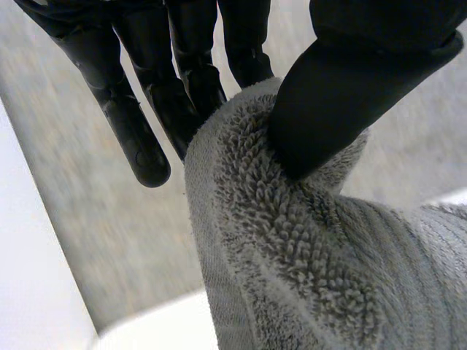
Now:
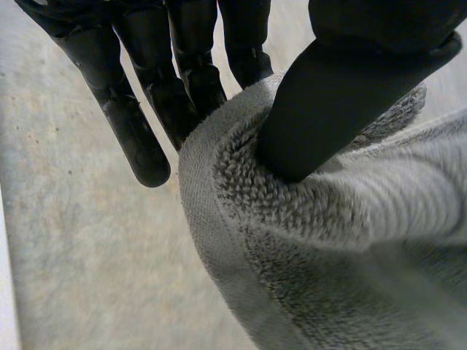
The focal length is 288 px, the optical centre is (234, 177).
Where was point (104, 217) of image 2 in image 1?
[113, 162]
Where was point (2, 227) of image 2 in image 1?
[31, 179]
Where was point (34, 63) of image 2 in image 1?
[16, 22]
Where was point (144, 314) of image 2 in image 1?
[161, 237]
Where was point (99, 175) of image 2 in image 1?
[101, 125]
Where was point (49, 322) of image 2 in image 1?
[87, 249]
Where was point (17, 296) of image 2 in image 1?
[57, 232]
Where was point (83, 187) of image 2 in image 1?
[90, 138]
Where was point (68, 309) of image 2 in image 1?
[100, 238]
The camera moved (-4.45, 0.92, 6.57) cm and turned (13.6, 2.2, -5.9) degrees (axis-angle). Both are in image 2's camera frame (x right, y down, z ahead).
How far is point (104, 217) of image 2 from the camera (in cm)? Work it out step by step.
Same point in image 1: (113, 162)
Lens distortion: small
Without the rotation = (113, 162) rotated by (-13.6, -2.2, 5.9) degrees = (97, 218)
Parallax in x = 97 − 104 = -7 px, too small to triangulate
Depth by eye ≈ 57.3 cm
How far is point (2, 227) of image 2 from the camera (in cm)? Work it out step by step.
Same point in image 1: (31, 179)
Lens distortion: small
Without the rotation = (31, 179) rotated by (-13.6, -2.2, 5.9) degrees = (7, 227)
Parallax in x = 7 − 2 = 5 px, too small to triangulate
Depth by eye ≈ 52.9 cm
